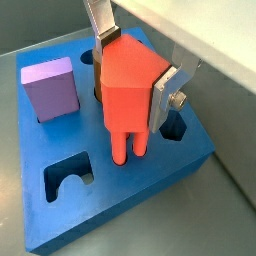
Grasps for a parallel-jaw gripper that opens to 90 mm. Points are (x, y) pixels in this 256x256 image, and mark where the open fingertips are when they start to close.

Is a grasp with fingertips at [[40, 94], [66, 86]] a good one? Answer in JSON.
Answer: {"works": false, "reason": "too_narrow"}

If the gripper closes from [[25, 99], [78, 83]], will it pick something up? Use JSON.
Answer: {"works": true}

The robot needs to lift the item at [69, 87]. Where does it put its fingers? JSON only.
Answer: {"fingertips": [[21, 96], [86, 95]]}

